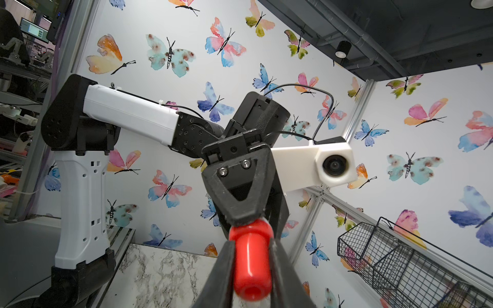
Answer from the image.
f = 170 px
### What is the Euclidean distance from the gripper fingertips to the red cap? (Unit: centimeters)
2.5

